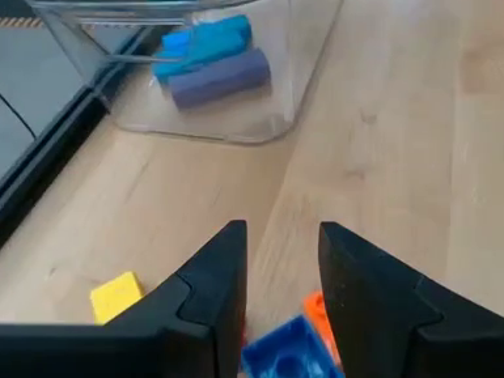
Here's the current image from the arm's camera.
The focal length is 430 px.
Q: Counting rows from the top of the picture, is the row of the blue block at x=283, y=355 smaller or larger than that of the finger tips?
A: Larger.
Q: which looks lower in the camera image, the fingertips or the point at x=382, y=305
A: The point at x=382, y=305.
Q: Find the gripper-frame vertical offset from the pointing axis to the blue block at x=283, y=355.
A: Down 7.3 cm.
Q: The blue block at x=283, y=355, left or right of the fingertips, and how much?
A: Right 0.6 cm.
